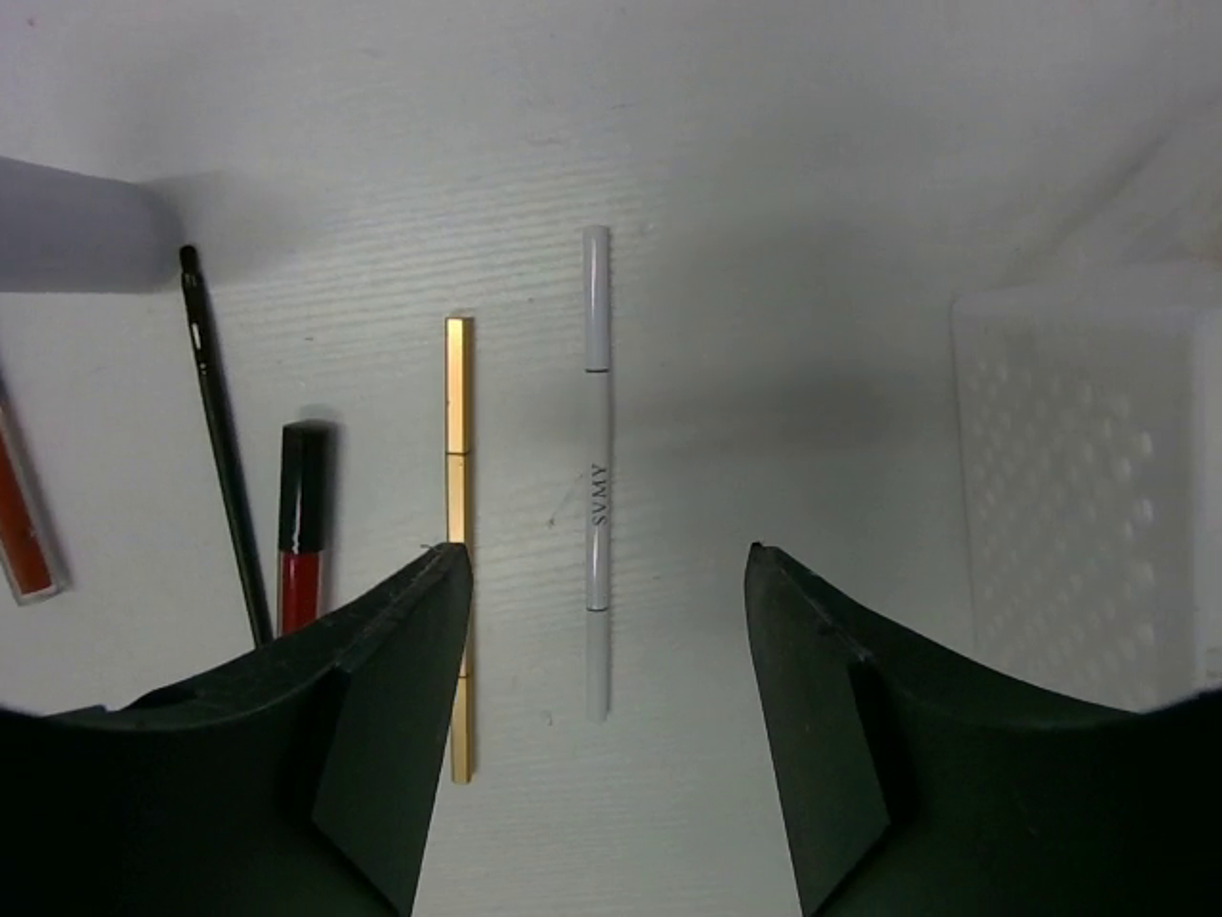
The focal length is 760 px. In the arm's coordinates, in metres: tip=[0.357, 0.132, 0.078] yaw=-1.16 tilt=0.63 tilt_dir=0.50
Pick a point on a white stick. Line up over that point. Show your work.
White stick: at (598, 478)
Where the gripper would land: (624, 466)
Gap right in the image ≈ -0.008 m
Gap up in the image ≈ -0.004 m
Image right, in the arm's axes = (cos(yaw), sin(yaw)) = (cos(-1.16), sin(-1.16)) = (0.399, -0.917)
Image up, in the arm's axes = (-sin(yaw), cos(yaw)) = (0.917, 0.399)
Move = gap right * image right + gap up * image up = -0.008 * (0.399, -0.917) + (-0.004) * (0.917, 0.399) = (-0.007, 0.006) m
New position = tip + move = (0.357, 0.132) + (-0.007, 0.006) = (0.350, 0.138) m
Length of the move = sqrt((-0.007)^2 + 0.006^2) = 0.009 m
Lined up before moving (within 0.02 m)? 0.009 < 0.02, so yes
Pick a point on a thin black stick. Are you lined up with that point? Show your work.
Thin black stick: at (220, 430)
Where the gripper would land: (624, 466)
Gap right in the image ≈ -0.123 m
Gap up in the image ≈ 0.011 m
Image right, in the arm's axes = (cos(yaw), sin(yaw)) = (cos(-1.16), sin(-1.16)) = (0.399, -0.917)
Image up, in the arm's axes = (-sin(yaw), cos(yaw)) = (0.917, 0.399)
Move = gap right * image right + gap up * image up = -0.123 * (0.399, -0.917) + 0.011 * (0.917, 0.399) = (-0.039, 0.117) m
New position = tip + move = (0.357, 0.132) + (-0.039, 0.117) = (0.318, 0.249) m
Length of the move = sqrt((-0.039)^2 + 0.117^2) = 0.123 m
Lined up (within 0.02 m)? 0.123 >= 0.02, so no
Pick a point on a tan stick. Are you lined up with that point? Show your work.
Tan stick: at (459, 497)
Where the gripper would land: (624, 466)
Gap right in the image ≈ -0.050 m
Gap up in the image ≈ -0.010 m
Image right, in the arm's axes = (cos(yaw), sin(yaw)) = (cos(-1.16), sin(-1.16)) = (0.399, -0.917)
Image up, in the arm's axes = (-sin(yaw), cos(yaw)) = (0.917, 0.399)
Move = gap right * image right + gap up * image up = -0.050 * (0.399, -0.917) + (-0.010) * (0.917, 0.399) = (-0.029, 0.042) m
New position = tip + move = (0.357, 0.132) + (-0.029, 0.042) = (0.328, 0.174) m
Length of the move = sqrt((-0.029)^2 + 0.042^2) = 0.051 m
Lined up (within 0.02 m)? 0.051 >= 0.02, so no
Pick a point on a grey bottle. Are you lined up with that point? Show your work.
Grey bottle: at (77, 226)
Where the gripper would land: (624, 466)
Gap right in the image ≈ -0.129 m
Gap up in the image ≈ 0.068 m
Image right, in the arm's axes = (cos(yaw), sin(yaw)) = (cos(-1.16), sin(-1.16)) = (0.399, -0.917)
Image up, in the arm's axes = (-sin(yaw), cos(yaw)) = (0.917, 0.399)
Move = gap right * image right + gap up * image up = -0.129 * (0.399, -0.917) + 0.068 * (0.917, 0.399) = (0.011, 0.145) m
New position = tip + move = (0.357, 0.132) + (0.011, 0.145) = (0.368, 0.277) m
Length of the move = sqrt(0.011^2 + 0.145^2) = 0.145 m
Lined up (within 0.02 m)? 0.145 >= 0.02, so no
